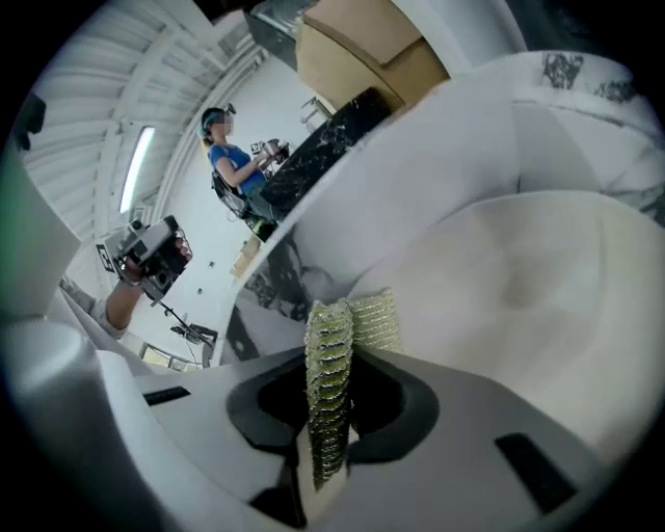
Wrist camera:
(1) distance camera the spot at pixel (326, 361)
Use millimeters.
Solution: 81
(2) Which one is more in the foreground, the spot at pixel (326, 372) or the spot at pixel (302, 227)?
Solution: spot at pixel (326, 372)
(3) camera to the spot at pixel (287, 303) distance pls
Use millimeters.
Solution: 141
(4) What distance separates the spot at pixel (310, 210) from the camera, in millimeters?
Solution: 97
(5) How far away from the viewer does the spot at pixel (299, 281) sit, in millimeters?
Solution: 128
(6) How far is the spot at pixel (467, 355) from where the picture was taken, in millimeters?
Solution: 97
